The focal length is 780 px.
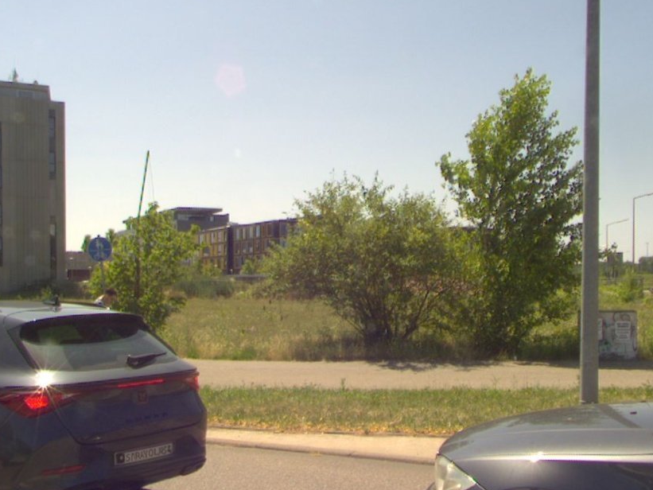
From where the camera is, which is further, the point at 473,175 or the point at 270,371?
the point at 473,175

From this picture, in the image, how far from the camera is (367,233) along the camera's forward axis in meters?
15.9

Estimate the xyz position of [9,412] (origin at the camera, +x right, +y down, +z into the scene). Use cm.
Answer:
(-181, 92, 433)

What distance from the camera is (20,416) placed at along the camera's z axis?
4.27m

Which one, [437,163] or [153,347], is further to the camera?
[437,163]

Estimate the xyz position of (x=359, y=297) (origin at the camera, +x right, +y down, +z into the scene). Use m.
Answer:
(0.70, 1.11, 17.11)

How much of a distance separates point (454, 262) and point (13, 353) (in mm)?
15546

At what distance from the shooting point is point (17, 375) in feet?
14.6

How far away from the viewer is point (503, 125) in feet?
58.6

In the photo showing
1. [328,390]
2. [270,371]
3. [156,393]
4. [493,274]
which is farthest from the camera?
[493,274]

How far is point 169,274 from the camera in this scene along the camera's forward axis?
21.2 meters

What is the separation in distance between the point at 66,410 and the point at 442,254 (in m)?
13.8

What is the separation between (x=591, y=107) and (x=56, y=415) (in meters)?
6.98

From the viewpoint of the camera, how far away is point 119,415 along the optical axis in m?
4.63

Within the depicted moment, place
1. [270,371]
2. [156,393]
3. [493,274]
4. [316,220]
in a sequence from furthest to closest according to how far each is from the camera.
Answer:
1. [316,220]
2. [493,274]
3. [270,371]
4. [156,393]

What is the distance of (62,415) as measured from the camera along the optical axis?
14.4 feet

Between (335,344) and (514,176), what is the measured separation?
5433 mm

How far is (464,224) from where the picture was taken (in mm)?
19303

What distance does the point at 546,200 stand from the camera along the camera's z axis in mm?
17177

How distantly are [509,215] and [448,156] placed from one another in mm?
1910

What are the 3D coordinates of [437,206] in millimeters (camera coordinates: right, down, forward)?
(2465, -805, 17591)

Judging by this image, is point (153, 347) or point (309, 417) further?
point (309, 417)

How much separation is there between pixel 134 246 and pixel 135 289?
135cm
